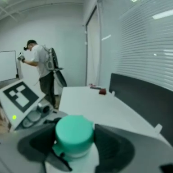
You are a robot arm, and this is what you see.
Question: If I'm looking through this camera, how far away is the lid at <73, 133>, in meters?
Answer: Roughly 0.076 m from the viewpoint.

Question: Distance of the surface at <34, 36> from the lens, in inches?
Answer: Close to 63.2 in.

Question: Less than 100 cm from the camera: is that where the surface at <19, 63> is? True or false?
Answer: False

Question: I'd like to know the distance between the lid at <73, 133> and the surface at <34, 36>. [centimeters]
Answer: Best guess: 288.2 cm.

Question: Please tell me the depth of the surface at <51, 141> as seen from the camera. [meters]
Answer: 0.066 m.

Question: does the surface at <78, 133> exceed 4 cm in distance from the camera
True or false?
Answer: True

